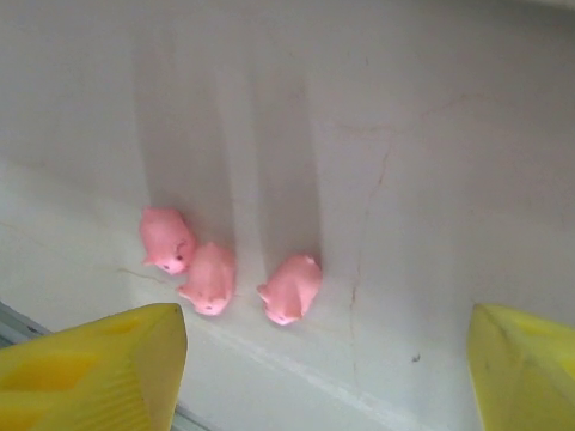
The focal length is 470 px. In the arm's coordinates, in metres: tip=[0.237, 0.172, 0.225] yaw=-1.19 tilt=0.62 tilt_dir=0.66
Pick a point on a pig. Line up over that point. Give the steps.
Pig: pixel (292, 287)
Going straight down, the gripper lands at: (389, 251)
Gap right in the image ≈ -0.057 m
Gap up in the image ≈ -0.021 m
Image right, in the arm's axes = (cos(yaw), sin(yaw)) = (cos(-1.19), sin(-1.19)) = (0.372, -0.928)
Image up, in the arm's axes = (-sin(yaw), cos(yaw)) = (0.928, 0.372)
Move = gap right × image right + gap up × image up = -0.057 × (0.372, -0.928) + (-0.021) × (0.928, 0.372) = (-0.041, 0.045) m
Goal = tip + move = (0.237, 0.172) + (-0.041, 0.045) = (0.196, 0.217) m
Length of the move = √((-0.041)² + 0.045²) = 0.061 m
Lined up already (within 0.02 m)? 0.061 ≥ 0.02, so no
